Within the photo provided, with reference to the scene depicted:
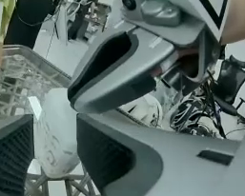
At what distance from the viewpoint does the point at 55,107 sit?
143 mm

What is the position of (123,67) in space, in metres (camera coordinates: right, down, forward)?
(0.002, -0.026, 0.128)

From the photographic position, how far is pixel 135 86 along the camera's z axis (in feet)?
0.421

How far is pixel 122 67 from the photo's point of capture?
0.421 ft

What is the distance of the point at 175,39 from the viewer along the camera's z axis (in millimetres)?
115

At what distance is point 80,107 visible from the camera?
0.132 meters

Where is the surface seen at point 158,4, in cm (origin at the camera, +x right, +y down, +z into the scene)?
(3.9, -7.8, 11.8)

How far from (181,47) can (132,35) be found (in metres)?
0.051

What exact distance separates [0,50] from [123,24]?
0.865 feet

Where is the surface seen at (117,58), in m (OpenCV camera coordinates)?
(-0.004, -0.044, 0.167)

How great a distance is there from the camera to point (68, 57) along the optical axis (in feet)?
7.694

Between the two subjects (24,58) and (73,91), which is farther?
(24,58)

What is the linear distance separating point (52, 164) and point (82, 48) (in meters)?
3.459

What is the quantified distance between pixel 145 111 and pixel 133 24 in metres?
1.060

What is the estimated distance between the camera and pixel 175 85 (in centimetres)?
17.4

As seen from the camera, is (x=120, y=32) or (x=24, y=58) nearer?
(x=120, y=32)

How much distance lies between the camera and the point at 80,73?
0.147 metres

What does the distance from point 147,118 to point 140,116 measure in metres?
0.052

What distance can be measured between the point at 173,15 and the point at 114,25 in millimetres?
75

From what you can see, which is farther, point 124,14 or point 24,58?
point 24,58

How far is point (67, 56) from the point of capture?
2.373m
